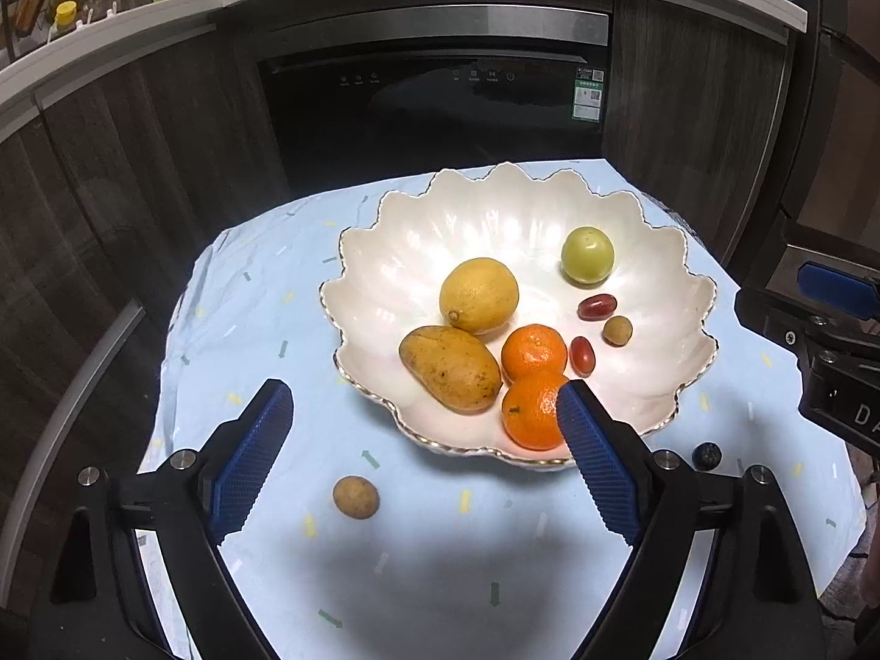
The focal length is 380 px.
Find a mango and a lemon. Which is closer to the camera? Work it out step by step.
Mango: at (450, 368), depth ≈ 22.1 cm
Lemon: at (479, 295), depth ≈ 24.8 cm
Compare the depths: 22.1 < 24.8
Closer to the camera: mango
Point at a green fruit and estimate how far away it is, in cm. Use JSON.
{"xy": [587, 256], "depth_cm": 28.6}
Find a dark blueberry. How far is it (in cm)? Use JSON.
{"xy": [706, 456], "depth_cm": 17.6}
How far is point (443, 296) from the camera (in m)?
0.260
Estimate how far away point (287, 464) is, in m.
0.218
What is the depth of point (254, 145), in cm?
65.4
